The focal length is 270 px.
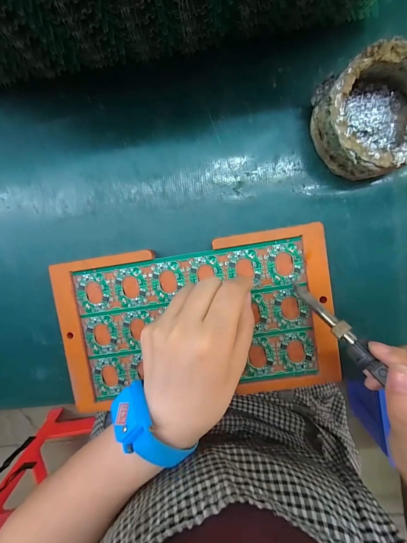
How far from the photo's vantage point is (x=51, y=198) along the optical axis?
0.833 feet

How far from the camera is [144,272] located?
0.798ft

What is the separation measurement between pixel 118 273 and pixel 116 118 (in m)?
0.137

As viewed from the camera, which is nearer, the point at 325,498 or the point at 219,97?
the point at 325,498

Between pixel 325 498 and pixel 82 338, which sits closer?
pixel 325 498

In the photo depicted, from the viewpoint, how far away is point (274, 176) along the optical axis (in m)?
0.240

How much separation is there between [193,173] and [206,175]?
0.012 meters

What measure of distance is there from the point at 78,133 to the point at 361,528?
14.67 inches

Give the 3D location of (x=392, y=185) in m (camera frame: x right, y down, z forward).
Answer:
(0.161, -0.074, 0.233)

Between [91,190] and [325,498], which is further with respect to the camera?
[91,190]

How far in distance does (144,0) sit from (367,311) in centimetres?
28.7

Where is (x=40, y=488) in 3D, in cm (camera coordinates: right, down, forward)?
(-14.2, 18.9, 23.8)

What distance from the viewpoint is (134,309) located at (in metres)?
0.247

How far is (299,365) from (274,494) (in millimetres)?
96

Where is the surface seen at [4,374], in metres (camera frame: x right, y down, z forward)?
(-0.195, 0.101, 0.268)

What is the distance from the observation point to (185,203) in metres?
0.248

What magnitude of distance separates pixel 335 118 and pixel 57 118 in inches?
9.24

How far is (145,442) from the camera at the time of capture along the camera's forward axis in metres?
0.183

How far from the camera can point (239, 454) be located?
0.218 meters

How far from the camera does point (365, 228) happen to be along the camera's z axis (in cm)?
23.8

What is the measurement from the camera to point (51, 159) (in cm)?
25.2
